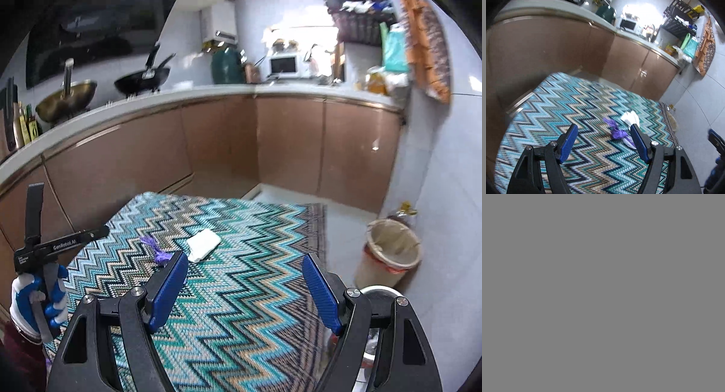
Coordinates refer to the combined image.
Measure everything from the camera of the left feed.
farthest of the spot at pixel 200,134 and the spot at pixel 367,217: spot at pixel 367,217
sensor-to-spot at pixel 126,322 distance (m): 0.052
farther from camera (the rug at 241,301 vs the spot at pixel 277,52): spot at pixel 277,52
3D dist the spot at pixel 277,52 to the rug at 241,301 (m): 1.835
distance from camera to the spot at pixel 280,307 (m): 0.251
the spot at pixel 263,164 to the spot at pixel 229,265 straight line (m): 1.064
